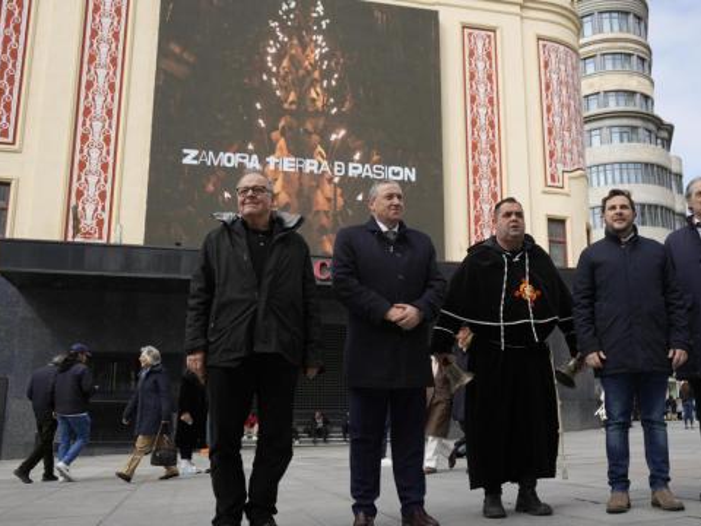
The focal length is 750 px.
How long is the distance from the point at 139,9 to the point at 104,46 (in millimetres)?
1448

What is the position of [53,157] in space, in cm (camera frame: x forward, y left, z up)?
(1910, 743, 265)

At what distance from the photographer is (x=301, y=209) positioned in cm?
1992

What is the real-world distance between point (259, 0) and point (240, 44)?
1.47 m

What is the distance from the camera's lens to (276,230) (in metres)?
4.92

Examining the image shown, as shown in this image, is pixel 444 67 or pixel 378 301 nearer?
pixel 378 301

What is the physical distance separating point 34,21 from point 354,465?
18.8 meters

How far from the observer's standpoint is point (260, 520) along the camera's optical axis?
176 inches

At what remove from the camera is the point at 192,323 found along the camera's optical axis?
4.70 meters

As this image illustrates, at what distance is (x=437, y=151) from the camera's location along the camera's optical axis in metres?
21.2

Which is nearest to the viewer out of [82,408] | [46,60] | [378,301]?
[378,301]

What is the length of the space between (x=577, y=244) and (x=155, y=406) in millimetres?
15393

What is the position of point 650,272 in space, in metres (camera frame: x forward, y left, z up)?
(5.18, -2.11, -0.07)

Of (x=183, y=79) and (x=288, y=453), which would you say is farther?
(x=183, y=79)

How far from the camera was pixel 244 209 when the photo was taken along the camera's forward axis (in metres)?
4.84

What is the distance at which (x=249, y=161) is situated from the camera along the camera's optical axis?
19812 millimetres

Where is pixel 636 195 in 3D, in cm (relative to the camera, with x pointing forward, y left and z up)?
(5282, -2047, 487)

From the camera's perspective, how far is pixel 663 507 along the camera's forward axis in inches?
183

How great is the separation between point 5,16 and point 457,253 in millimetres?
13393

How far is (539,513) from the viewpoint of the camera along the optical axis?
4782 millimetres

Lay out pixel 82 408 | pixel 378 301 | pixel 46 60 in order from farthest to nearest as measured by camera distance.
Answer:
1. pixel 46 60
2. pixel 82 408
3. pixel 378 301

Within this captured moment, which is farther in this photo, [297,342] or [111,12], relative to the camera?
[111,12]

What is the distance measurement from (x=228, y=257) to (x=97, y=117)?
1618cm
